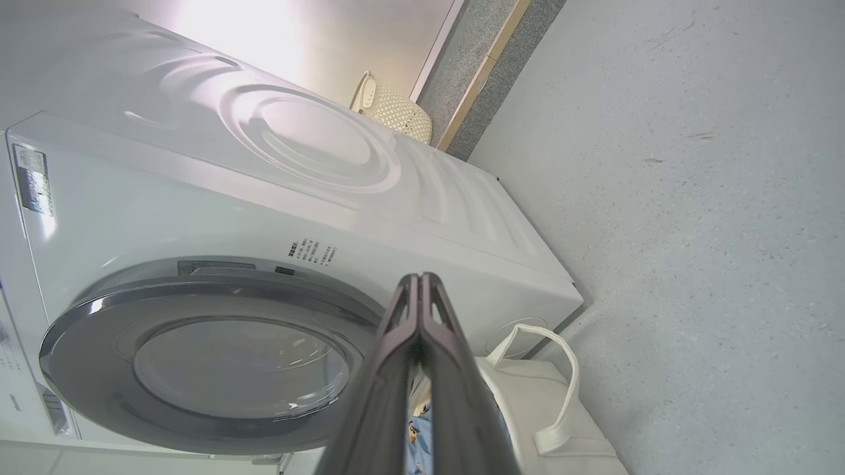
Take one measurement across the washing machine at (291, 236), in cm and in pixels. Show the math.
True size ≈ 65.0 cm
Edges: (291, 84), (291, 450)
Apparent size = 450 − 84 = 366 px
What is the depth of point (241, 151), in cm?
35.9
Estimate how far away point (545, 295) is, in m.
0.498
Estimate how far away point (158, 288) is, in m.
0.319
